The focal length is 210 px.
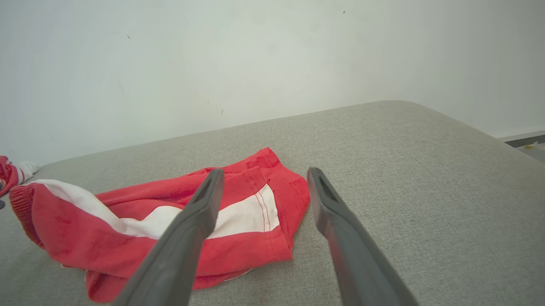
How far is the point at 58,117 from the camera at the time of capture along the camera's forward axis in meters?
0.655

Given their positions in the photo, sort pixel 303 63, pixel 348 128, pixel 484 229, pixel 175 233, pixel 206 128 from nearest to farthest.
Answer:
pixel 175 233 < pixel 484 229 < pixel 348 128 < pixel 303 63 < pixel 206 128

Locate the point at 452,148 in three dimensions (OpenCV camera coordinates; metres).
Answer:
(0.253, -0.028, 0.286)

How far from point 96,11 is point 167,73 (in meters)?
0.222

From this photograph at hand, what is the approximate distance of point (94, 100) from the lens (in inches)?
24.86

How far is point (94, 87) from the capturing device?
2.005ft

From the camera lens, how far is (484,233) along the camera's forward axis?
18.5cm

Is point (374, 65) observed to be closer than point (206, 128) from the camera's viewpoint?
Yes

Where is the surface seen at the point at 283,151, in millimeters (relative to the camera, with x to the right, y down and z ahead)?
(19, -28, 339)

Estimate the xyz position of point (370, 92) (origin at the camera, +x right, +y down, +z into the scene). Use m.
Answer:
(0.298, -0.232, 0.631)

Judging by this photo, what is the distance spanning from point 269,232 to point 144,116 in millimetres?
650

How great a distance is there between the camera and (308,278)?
0.604 feet

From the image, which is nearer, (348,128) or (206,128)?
(348,128)

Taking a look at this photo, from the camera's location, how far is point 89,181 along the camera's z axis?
0.366 meters

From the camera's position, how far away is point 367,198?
0.237m

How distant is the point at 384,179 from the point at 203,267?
0.737 feet

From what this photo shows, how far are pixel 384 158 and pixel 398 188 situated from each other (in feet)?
0.191

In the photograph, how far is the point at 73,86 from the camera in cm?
60.8

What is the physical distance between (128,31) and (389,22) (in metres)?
0.695

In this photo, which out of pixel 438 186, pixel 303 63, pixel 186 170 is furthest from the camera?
pixel 303 63

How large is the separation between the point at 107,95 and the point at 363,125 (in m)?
0.726

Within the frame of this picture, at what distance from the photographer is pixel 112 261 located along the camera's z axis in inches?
7.80

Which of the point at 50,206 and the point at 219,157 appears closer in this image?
the point at 50,206
